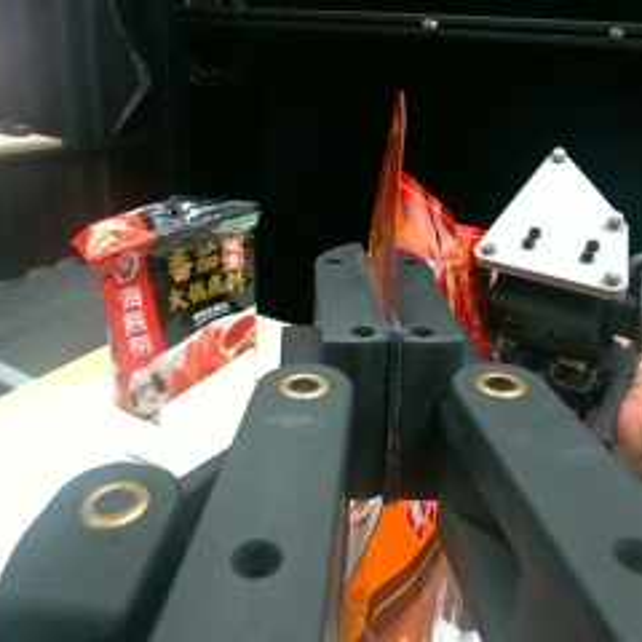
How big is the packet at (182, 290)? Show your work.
Real size ≈ 14.9 cm
Edge pixels: (160, 203), (205, 376)
Size in pixels = sqrt((205 - 160)^2 + (376 - 203)^2) = 179 px
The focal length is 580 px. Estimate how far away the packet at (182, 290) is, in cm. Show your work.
Depth = focal length * real size / size in pixels = 580 * 14.9 / 179 = 48.3 cm
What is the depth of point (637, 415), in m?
0.230
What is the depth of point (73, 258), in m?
2.691
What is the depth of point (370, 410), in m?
0.090
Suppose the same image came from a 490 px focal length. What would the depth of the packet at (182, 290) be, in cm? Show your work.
Depth = focal length * real size / size in pixels = 490 * 14.9 / 179 = 40.8 cm
